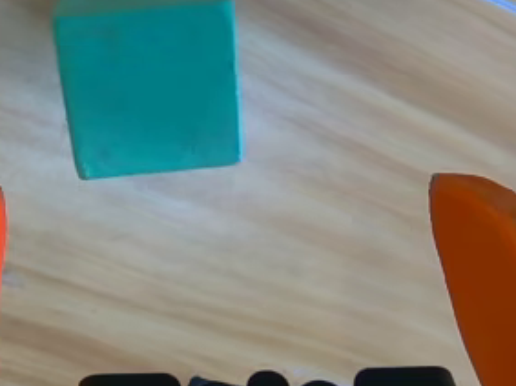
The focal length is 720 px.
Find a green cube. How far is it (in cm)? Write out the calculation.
Position in the image: (146, 42)
Endpoints: (63, 82), (235, 63)
Span in pixels = sqrt((235 - 63)**2 + (82 - 63)**2) = 173 px
Actual span ~ 3.9 cm
Distance from the camera = focal length * actual span / span in pixels = 720 * 3.9 / 173 = 16.2 cm
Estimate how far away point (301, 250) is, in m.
0.23
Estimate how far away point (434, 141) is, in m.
0.22
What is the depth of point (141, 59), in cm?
15.9
